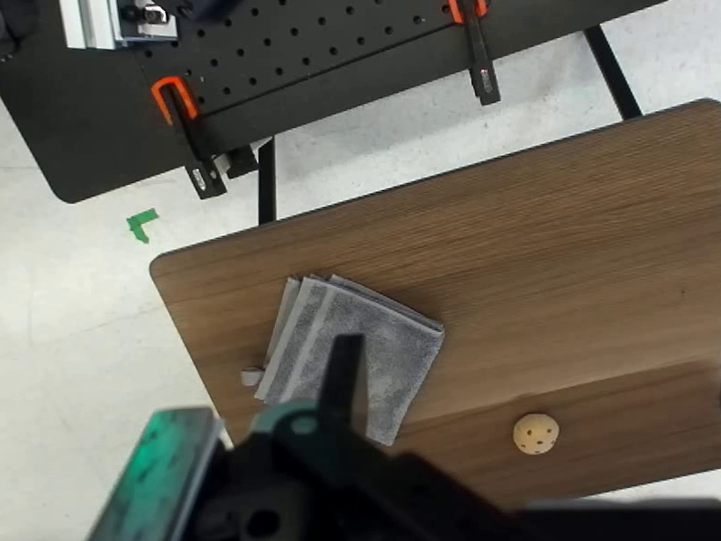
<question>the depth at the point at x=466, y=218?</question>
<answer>27.1 inches.</answer>
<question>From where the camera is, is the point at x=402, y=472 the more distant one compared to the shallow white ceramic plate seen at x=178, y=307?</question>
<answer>Not found.</answer>
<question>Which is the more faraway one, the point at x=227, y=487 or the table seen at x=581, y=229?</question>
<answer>The table seen at x=581, y=229.</answer>
